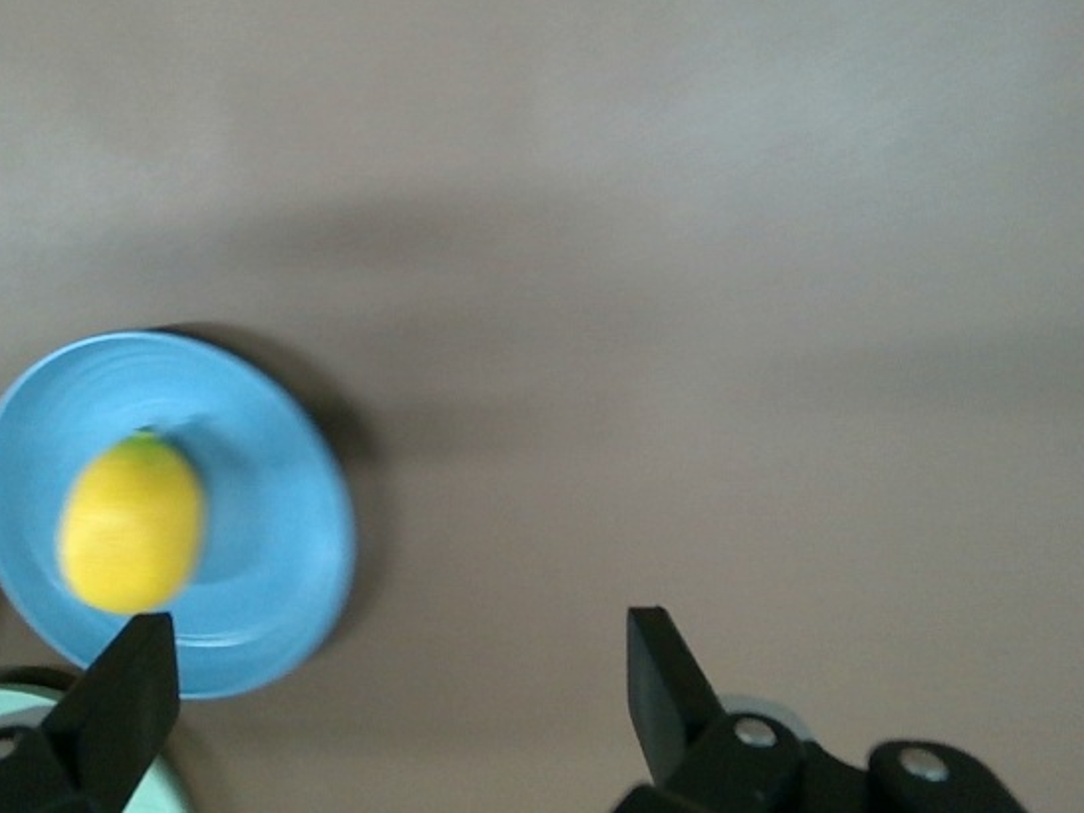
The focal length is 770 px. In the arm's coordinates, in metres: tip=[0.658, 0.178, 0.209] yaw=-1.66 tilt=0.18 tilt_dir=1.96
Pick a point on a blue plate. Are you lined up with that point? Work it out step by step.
Blue plate: at (274, 526)
Going straight down, the gripper lands at: (499, 377)
Error right in the picture ≈ -0.114 m
Error up in the picture ≈ -0.081 m
Picture right, in the arm's axes = (cos(yaw), sin(yaw)) = (cos(-1.66), sin(-1.66)) = (-0.089, -0.996)
Picture up, in the arm's axes = (-sin(yaw), cos(yaw)) = (0.996, -0.089)
Move = error right · picture right + error up · picture up = -0.114 · (-0.089, -0.996) + (-0.081) · (0.996, -0.089) = (-0.071, 0.121) m
Goal = tip + move = (0.658, 0.178) + (-0.071, 0.121) = (0.587, 0.299) m
Distance to move = √((-0.071)² + 0.121²) = 0.140 m
Lined up (within 0.02 m)? 0.140 ≥ 0.02, so no
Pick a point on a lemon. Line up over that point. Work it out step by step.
Lemon: at (129, 522)
Going straight down, the gripper lands at: (499, 377)
Error right in the picture ≈ -0.160 m
Error up in the picture ≈ -0.055 m
Picture right, in the arm's axes = (cos(yaw), sin(yaw)) = (cos(-1.66), sin(-1.66)) = (-0.089, -0.996)
Picture up, in the arm's axes = (-sin(yaw), cos(yaw)) = (0.996, -0.089)
Move = error right · picture right + error up · picture up = -0.160 · (-0.089, -0.996) + (-0.055) · (0.996, -0.089) = (-0.041, 0.164) m
Goal = tip + move = (0.658, 0.178) + (-0.041, 0.164) = (0.617, 0.342) m
Distance to move = √((-0.041)² + 0.164²) = 0.169 m
Lined up already (within 0.02 m)? 0.169 ≥ 0.02, so no
